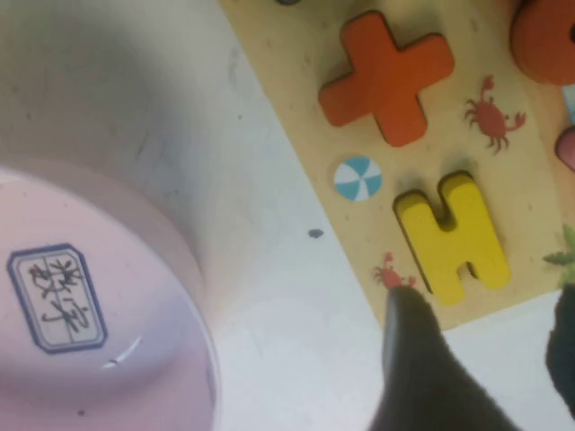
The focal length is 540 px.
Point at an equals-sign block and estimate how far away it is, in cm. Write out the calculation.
Location: (454, 235)
Edge pixels: (414, 256), (492, 223)
Apparent size = sqrt((492 - 414)**2 + (256 - 223)**2) = 85 px
Actual size ~ 2.4 cm
Depth = focal length * actual size / apparent size = 540 * 2.4 / 85 = 15.2 cm
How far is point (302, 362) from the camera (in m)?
0.188
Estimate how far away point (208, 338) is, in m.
0.137
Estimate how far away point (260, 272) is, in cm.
17.8
